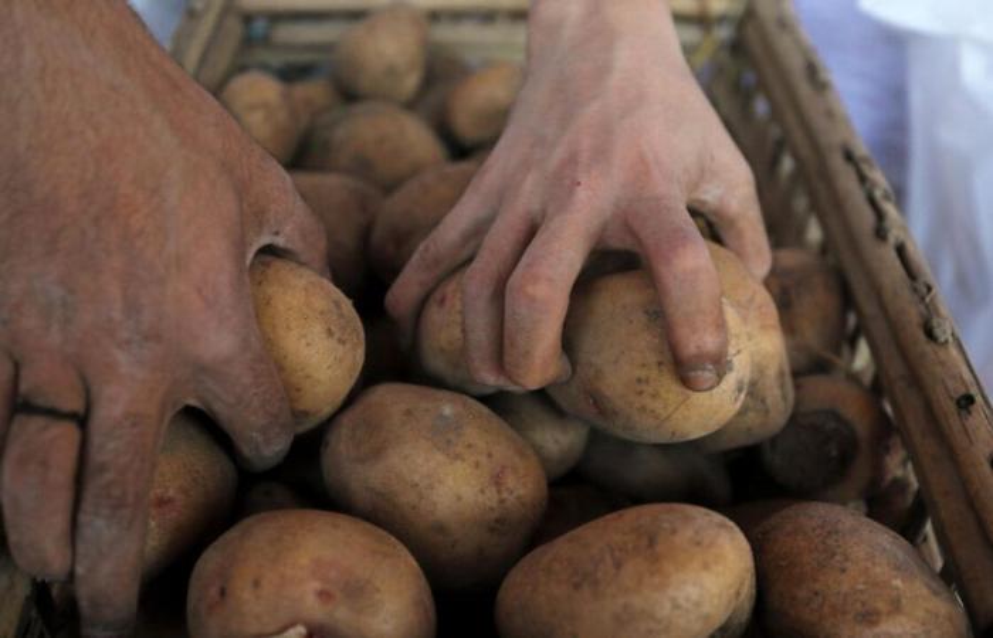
Comparing how far the point at (904, 260) and the potato near (436, 479) are from the camera, the farther is the point at (904, 260).
The distance between the lens and the point at (820, 262) is 0.771 metres.
The distance between the camera and the point at (877, 404) comes out to 0.704 metres.
